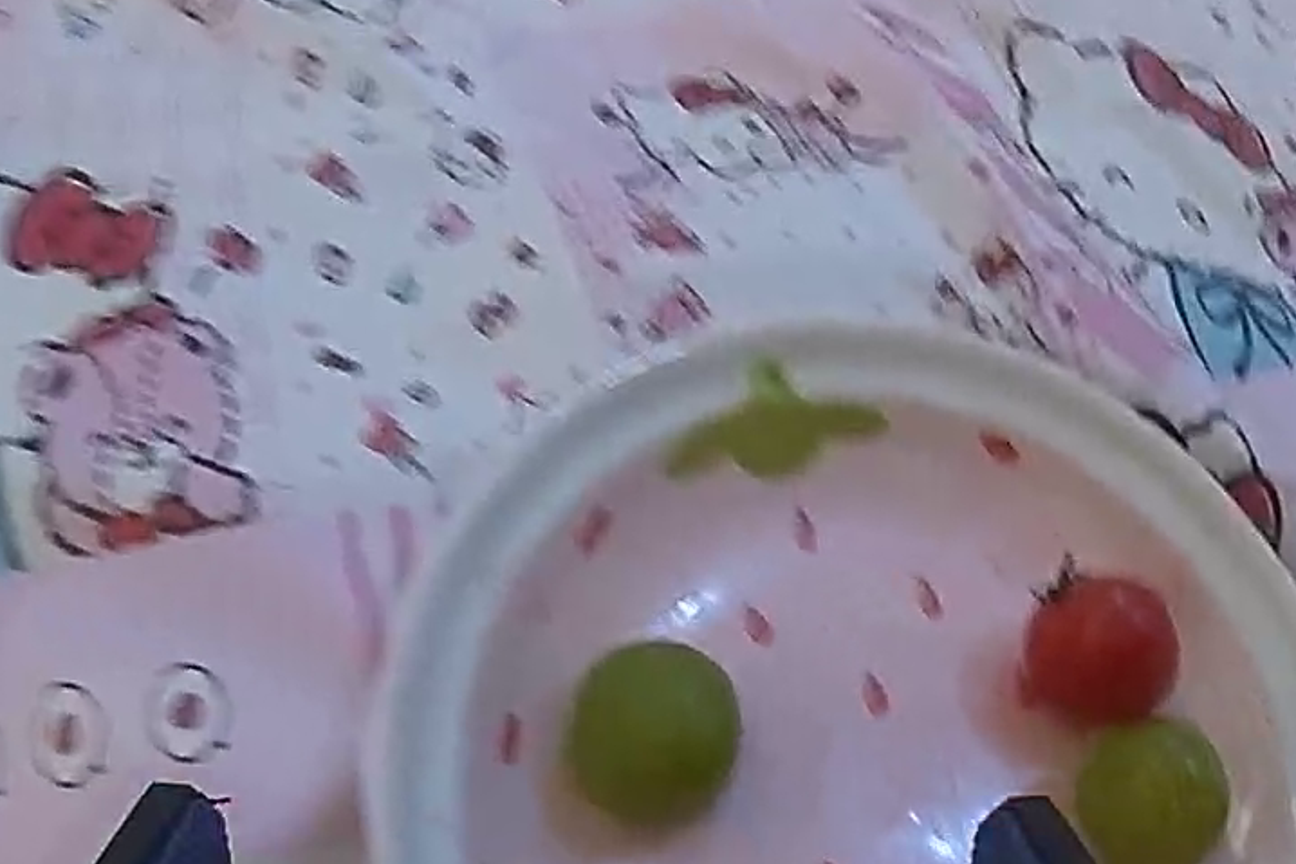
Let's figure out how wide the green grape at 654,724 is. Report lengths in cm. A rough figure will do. 3
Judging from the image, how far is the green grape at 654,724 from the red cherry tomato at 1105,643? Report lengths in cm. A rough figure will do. 9
